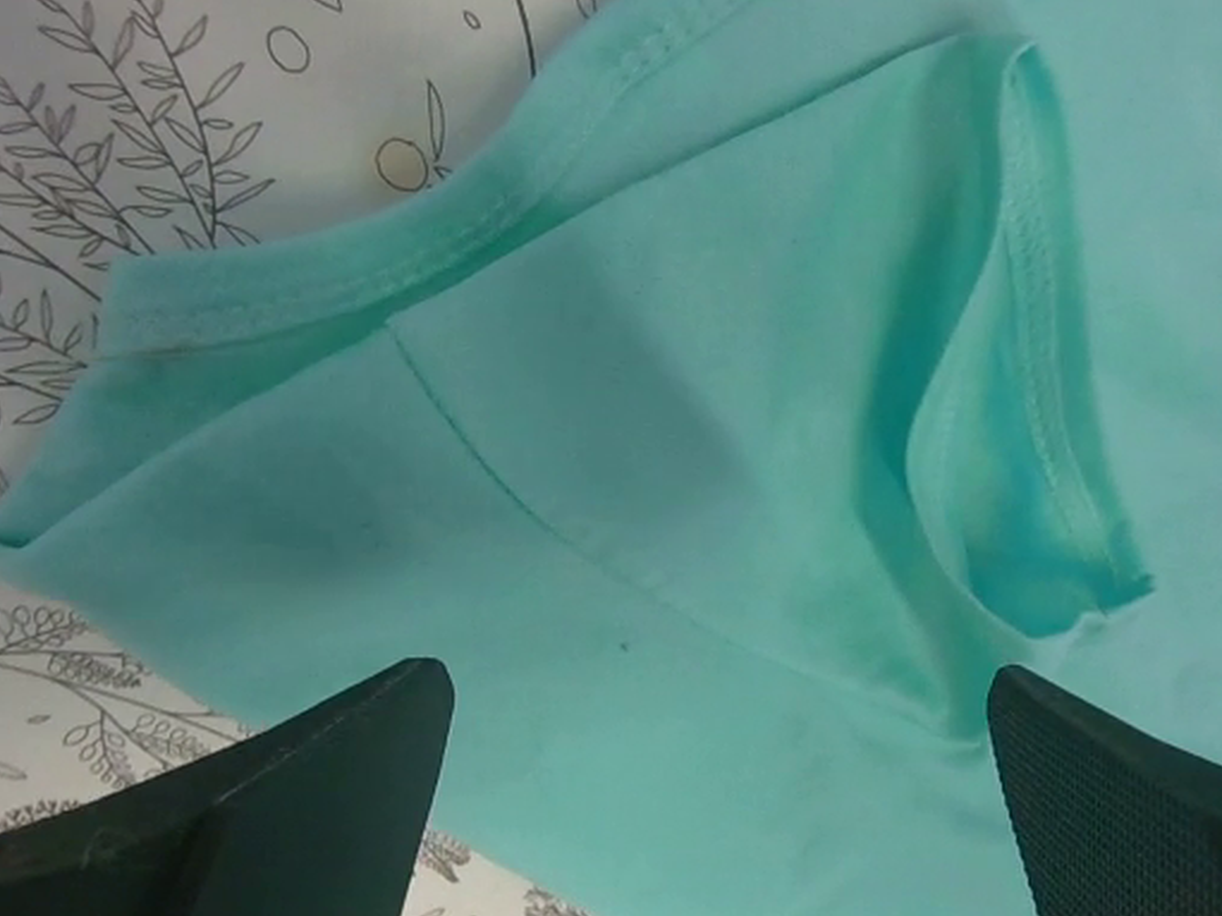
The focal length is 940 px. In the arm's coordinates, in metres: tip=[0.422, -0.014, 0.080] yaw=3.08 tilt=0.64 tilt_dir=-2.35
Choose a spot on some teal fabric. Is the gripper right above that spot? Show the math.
Teal fabric: at (682, 424)
Where the gripper would land: (592, 556)
Gap right in the image ≈ 0.019 m
Gap up in the image ≈ 0.027 m
Image right, in the arm's axes = (cos(yaw), sin(yaw)) = (cos(3.08), sin(3.08)) = (-0.998, 0.062)
Image up, in the arm's axes = (-sin(yaw), cos(yaw)) = (-0.062, -0.998)
Move = gap right · image right + gap up · image up = 0.019 · (-0.998, 0.062) + 0.027 · (-0.062, -0.998) = (-0.021, -0.026) m
New position = tip + move = (0.422, -0.014) + (-0.021, -0.026) = (0.401, -0.040) m
Length of the move = √((-0.021)² + (-0.026)²) = 0.033 m
Lined up (within 0.02 m)? 0.033 ≥ 0.02, so no
